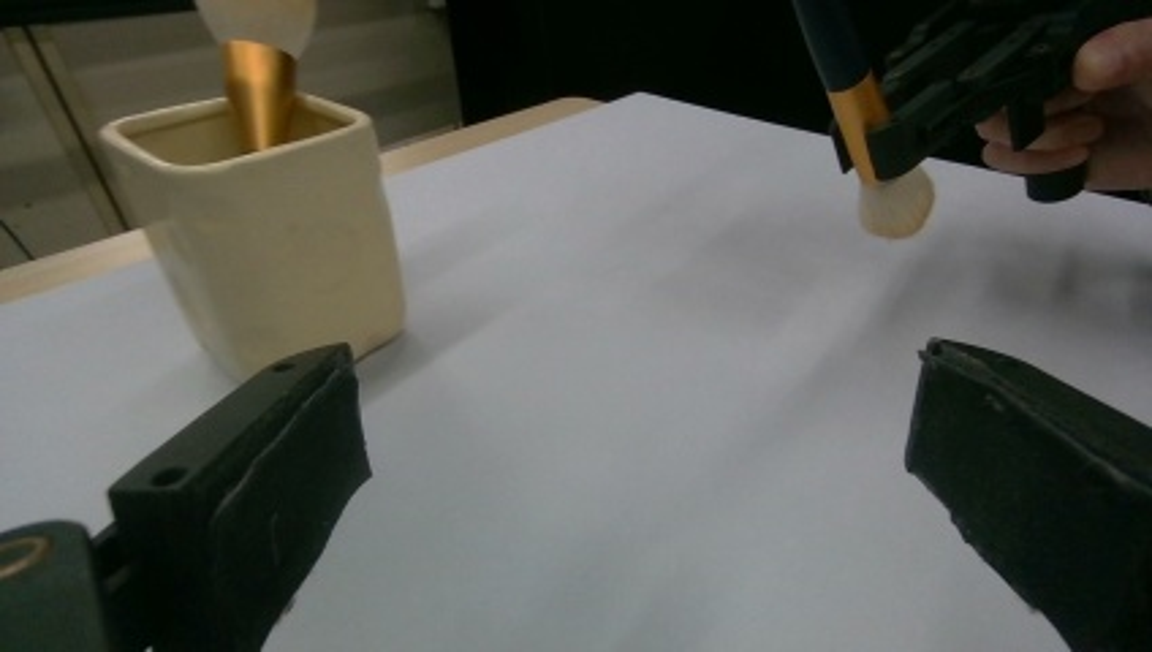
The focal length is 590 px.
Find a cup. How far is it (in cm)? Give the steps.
Pixel: (264, 221)
Endpoints: (156, 252), (386, 209)
Apparent span = √((386 − 156)² + (252 − 209)²) = 234 px
Physical span ≈ 9.3 cm
Distance from the camera = focal length × physical span ÷ apparent span = 590 × 9.3 ÷ 234 = 23.4 cm
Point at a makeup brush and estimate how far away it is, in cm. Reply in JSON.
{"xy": [897, 199], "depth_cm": 24.6}
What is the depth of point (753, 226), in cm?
40.6
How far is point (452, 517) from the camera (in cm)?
21.4
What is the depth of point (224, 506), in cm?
6.0
